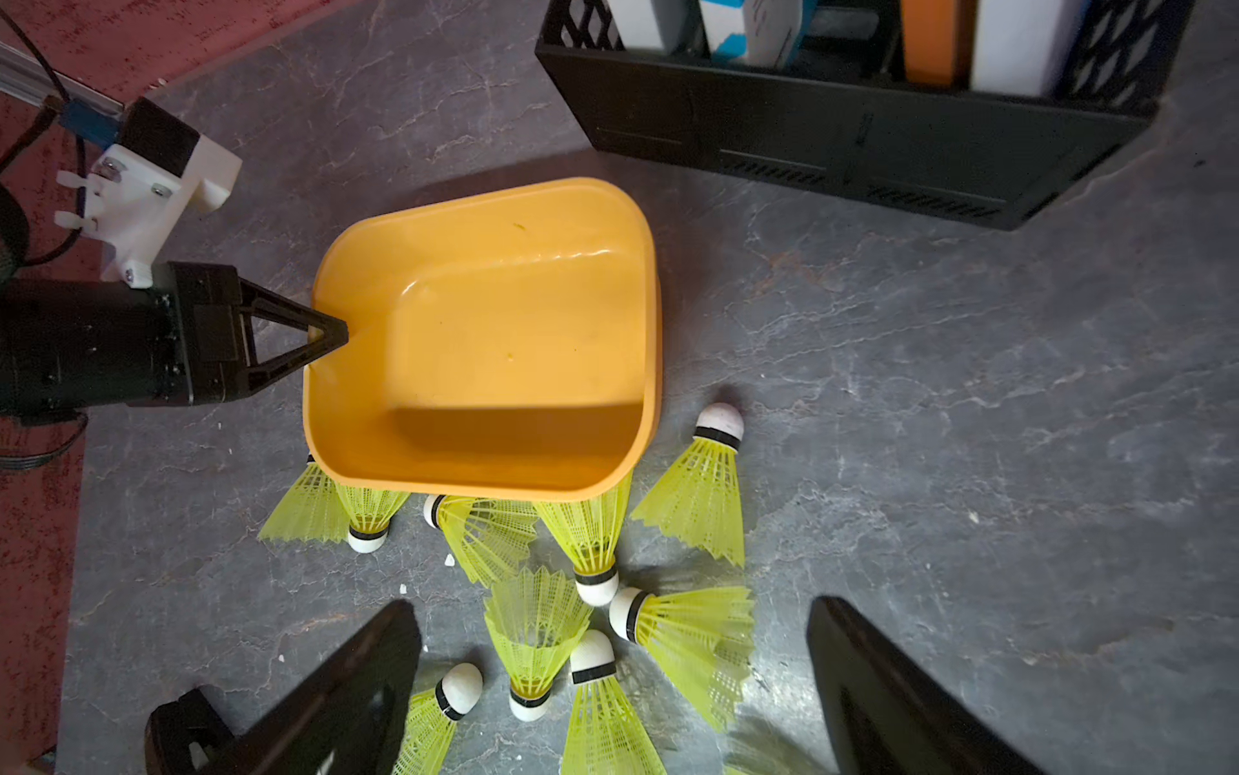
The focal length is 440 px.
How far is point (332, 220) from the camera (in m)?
0.396
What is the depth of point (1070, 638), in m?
0.206
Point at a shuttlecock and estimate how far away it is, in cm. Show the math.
Pixel: (535, 609)
Opposite edges: (484, 618), (567, 659)
Apparent span = sqrt((567 - 484)**2 + (659 - 618)**2) = 93 px
Real span ~ 5.9 cm
Distance from the camera = focal length * real span / apparent span = 440 * 5.9 / 93 = 27.9 cm
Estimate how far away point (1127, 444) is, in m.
0.206
